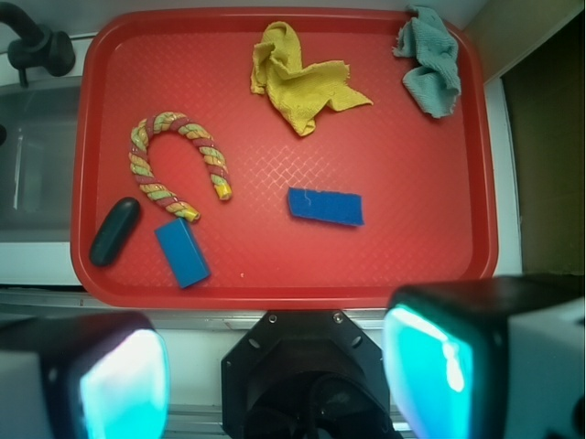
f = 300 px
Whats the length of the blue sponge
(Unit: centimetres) 6.9 cm.
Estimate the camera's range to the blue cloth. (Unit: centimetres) 28.6 cm.
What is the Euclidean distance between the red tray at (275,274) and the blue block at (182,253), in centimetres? 8.8 cm.
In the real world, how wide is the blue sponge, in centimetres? 2.8 cm.
